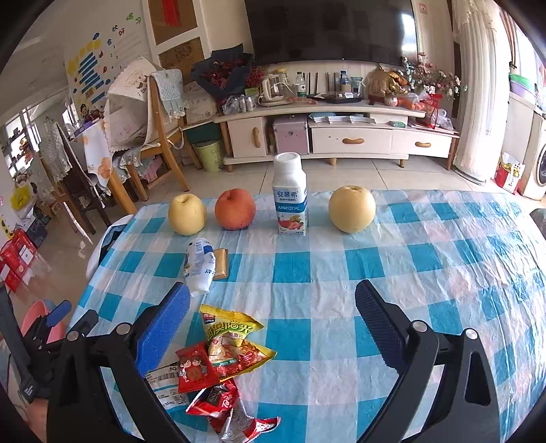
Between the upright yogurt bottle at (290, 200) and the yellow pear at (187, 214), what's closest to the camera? upright yogurt bottle
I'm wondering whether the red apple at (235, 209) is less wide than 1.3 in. No
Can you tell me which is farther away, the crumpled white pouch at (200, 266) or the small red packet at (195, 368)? crumpled white pouch
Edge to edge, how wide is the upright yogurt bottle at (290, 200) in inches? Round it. 2
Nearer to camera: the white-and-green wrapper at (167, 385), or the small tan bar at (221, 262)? white-and-green wrapper
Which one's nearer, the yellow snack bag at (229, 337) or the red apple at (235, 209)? yellow snack bag
